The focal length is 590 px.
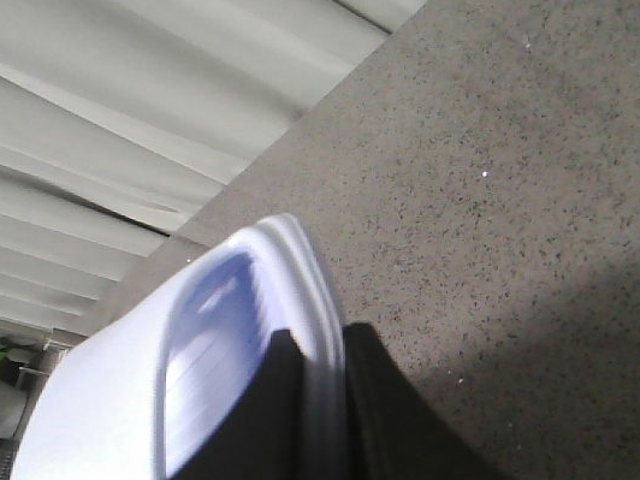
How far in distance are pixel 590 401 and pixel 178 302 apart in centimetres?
20.8

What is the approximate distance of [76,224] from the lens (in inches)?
42.85

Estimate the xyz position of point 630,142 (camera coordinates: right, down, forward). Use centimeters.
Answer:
(16.8, -5.3, 31.7)

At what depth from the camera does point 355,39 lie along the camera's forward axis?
2.041 feet

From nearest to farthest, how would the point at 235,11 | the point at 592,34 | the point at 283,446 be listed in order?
the point at 283,446, the point at 592,34, the point at 235,11

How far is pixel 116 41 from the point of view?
669 millimetres

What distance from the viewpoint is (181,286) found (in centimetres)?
19.0

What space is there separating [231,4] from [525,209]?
0.39 m

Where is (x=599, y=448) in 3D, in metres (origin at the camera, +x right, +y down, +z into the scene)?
(0.128, 0.095, 0.276)

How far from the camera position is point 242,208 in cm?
80.9

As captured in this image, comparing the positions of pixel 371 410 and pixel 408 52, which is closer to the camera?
pixel 371 410

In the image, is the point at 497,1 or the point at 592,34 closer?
the point at 592,34

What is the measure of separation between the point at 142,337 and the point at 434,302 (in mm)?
254

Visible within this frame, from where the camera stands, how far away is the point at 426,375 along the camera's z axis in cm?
39.0

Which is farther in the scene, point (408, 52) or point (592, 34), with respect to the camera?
point (408, 52)

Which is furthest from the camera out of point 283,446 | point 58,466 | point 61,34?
point 61,34

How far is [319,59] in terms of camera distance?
0.66 meters

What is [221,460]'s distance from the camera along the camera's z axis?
73 millimetres

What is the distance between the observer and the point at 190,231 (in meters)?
0.99

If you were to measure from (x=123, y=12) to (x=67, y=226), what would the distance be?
545mm

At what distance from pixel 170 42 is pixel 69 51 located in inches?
4.42

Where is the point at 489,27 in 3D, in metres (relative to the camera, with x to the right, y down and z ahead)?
(0.135, -0.170, 0.465)

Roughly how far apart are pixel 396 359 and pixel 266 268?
289 mm
